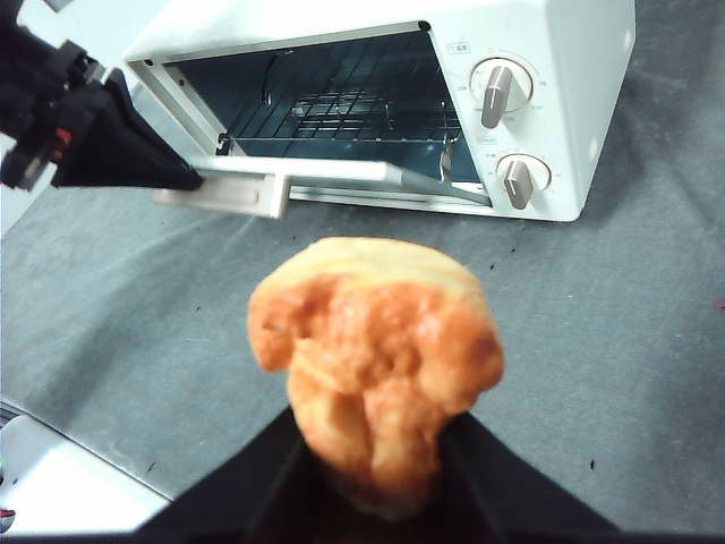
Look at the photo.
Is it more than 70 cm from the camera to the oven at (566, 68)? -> no
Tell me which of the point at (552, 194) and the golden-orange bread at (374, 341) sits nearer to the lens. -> golden-orange bread at (374, 341)
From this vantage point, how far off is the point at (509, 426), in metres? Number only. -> 0.34
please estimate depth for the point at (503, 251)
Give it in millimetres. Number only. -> 417
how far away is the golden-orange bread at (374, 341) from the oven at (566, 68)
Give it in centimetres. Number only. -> 26
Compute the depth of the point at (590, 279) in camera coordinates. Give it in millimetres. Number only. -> 373
